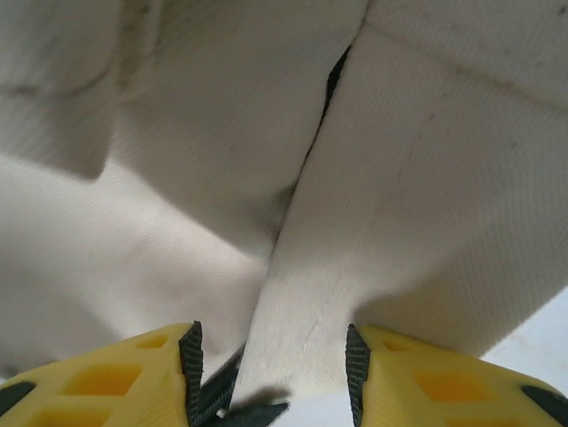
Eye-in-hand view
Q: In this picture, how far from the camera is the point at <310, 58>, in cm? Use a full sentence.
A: Seen from the camera, the point at <310, 58> lies at a depth of 6.4 cm.
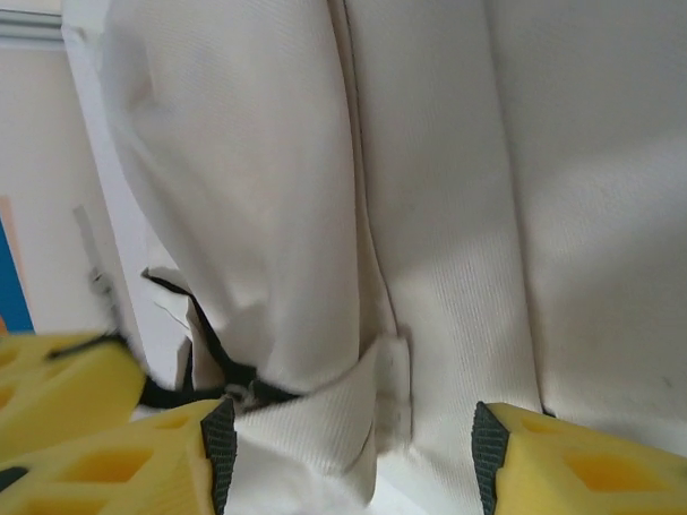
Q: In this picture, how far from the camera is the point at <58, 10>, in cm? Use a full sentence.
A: Seen from the camera, the point at <58, 10> lies at a depth of 64.2 cm.
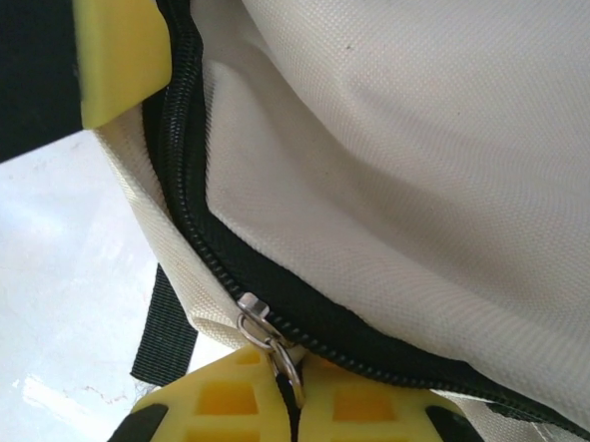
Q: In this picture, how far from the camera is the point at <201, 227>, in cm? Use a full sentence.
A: Seen from the camera, the point at <201, 227> lies at a depth of 8.1 cm.
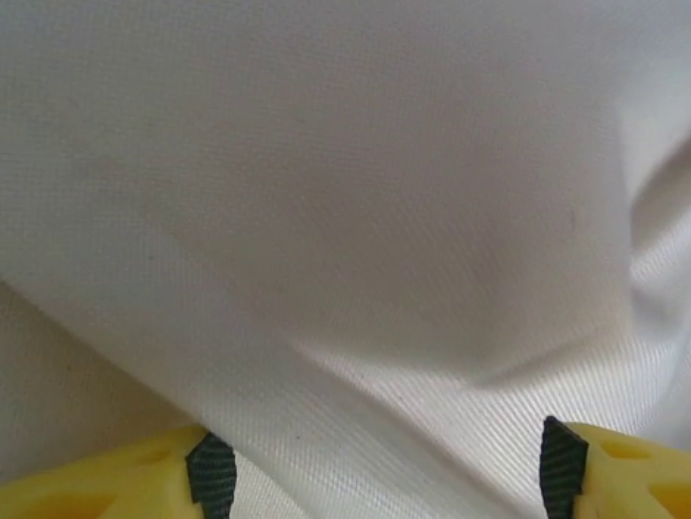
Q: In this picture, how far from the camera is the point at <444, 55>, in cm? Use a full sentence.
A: Seen from the camera, the point at <444, 55> lies at a depth of 10.4 cm.
